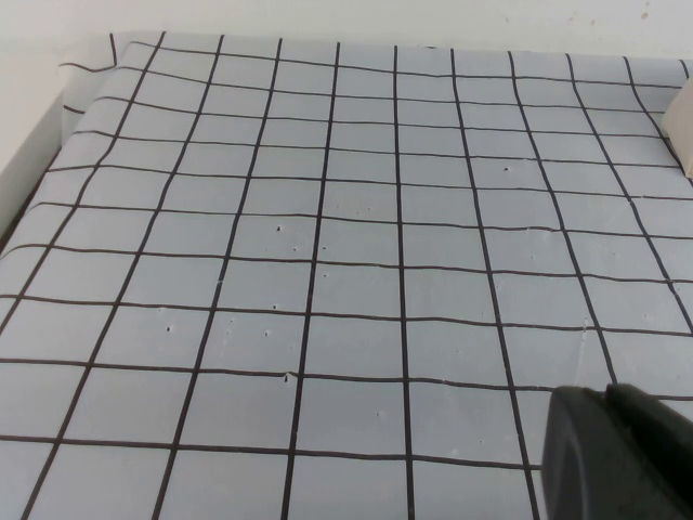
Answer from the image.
Question: At what distance from the camera does the spot at pixel (x=615, y=29) appear? Reply in plain English.
Answer: The spot at pixel (x=615, y=29) is at a depth of 707 millimetres.

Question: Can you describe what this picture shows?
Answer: A white surface with a dark grid pattern and a few small marks fills most of the view, with a dark object in the lower right corner and part of a pale object at the right edge.

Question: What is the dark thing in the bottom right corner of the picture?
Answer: Probably part of the gripper

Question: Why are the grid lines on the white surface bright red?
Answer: The grid lines aren't red; they are dark, close to black.

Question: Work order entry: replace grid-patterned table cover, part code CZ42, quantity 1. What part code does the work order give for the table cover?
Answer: The work order gives the part code CZ42.

